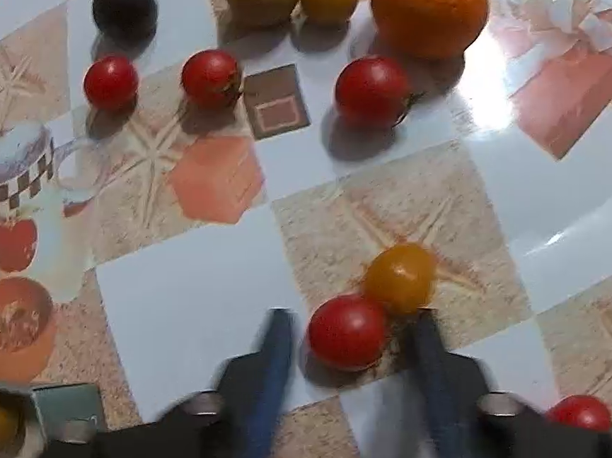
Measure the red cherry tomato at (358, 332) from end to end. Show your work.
Physical span ≈ 2.1 cm
Opposite edges: (307, 332), (386, 332)
Span in pixels = 386 - 307 = 79 px
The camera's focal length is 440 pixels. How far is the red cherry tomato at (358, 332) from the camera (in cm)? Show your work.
Depth = focal length · physical span / span in pixels = 440 · 2.1 / 79 = 11.7 cm
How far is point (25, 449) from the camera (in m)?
0.110
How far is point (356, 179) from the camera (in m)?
0.138
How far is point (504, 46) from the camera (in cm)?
15.0
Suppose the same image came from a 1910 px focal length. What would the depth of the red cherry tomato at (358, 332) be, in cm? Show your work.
Depth = focal length · physical span / span in pixels = 1910 · 2.1 / 79 = 50.8 cm
